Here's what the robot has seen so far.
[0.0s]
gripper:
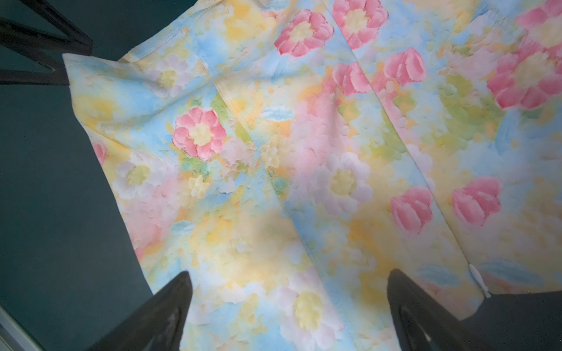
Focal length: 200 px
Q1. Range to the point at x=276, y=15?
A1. 19.9cm

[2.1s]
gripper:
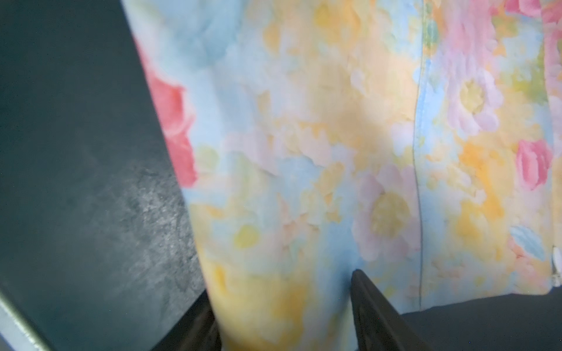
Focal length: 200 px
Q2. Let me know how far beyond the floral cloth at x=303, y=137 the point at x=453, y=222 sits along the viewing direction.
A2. 2.1cm

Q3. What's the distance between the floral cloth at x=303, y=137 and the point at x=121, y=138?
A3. 10.6cm

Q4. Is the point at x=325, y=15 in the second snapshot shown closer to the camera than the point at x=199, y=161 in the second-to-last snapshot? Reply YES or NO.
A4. YES

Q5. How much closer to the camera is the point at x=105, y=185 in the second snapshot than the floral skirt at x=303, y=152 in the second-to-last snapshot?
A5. 6.8cm

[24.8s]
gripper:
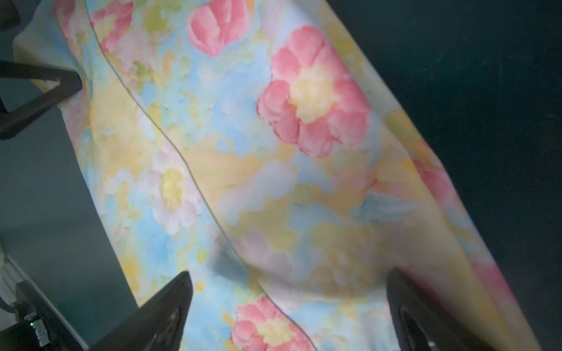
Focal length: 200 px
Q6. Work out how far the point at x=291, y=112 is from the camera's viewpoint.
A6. 8.8cm

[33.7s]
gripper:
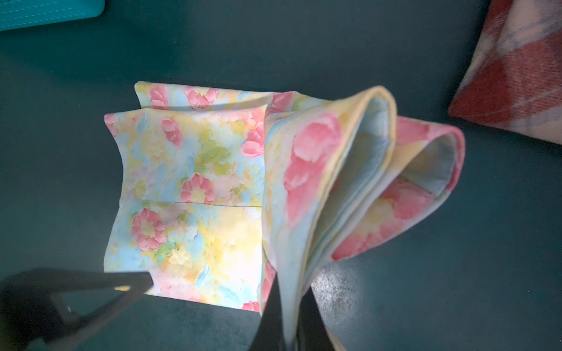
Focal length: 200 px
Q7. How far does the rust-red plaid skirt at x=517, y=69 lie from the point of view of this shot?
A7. 15.3cm

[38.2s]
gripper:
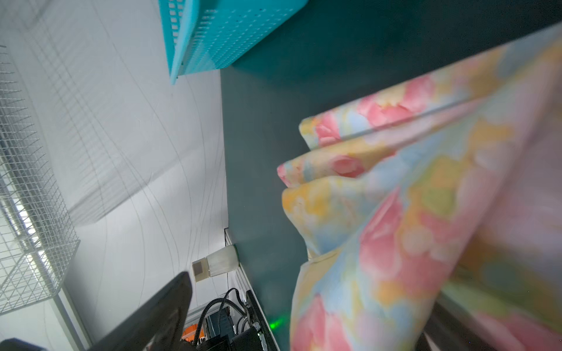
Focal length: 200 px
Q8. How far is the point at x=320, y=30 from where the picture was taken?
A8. 17.4cm

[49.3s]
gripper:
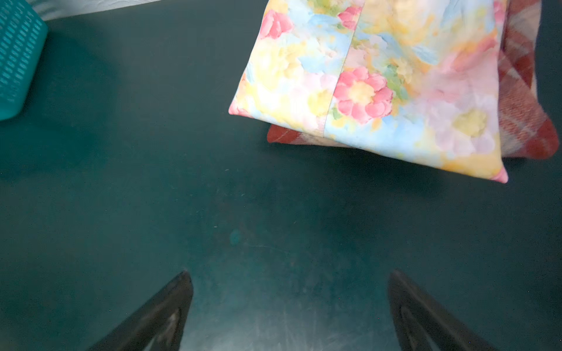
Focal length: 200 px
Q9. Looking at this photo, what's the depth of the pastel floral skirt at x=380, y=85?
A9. 16.2cm

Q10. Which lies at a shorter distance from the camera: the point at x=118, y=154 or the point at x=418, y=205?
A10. the point at x=418, y=205

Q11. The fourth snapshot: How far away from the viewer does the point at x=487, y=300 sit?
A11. 19.0cm

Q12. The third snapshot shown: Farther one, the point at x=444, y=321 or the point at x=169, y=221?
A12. the point at x=169, y=221

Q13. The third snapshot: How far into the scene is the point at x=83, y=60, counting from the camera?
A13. 14.4cm

